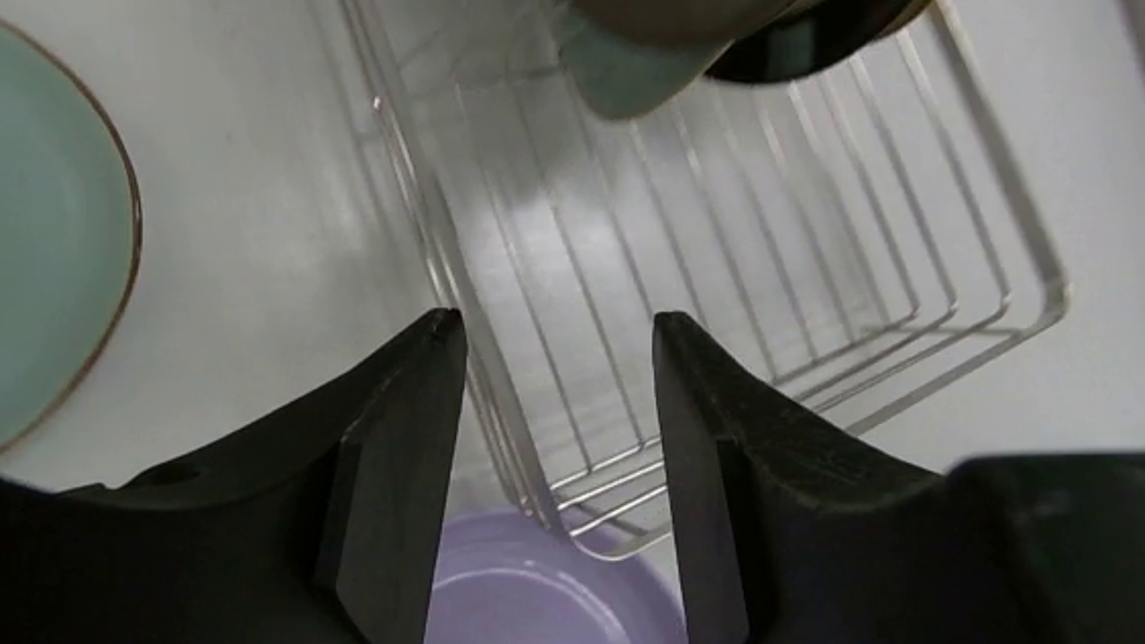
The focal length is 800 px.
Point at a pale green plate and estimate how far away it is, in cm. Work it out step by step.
Pixel: (11, 249)
Opposite edges: (35, 43), (35, 426)
Size in the image = 426 − 43 = 383 px
Real size ≈ 15.3 cm
Depth = focal length × real size / size in the image = 800 × 15.3 / 383 = 32.0 cm
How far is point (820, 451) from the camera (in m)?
0.08
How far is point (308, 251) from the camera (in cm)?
35.9
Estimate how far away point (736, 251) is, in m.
0.46
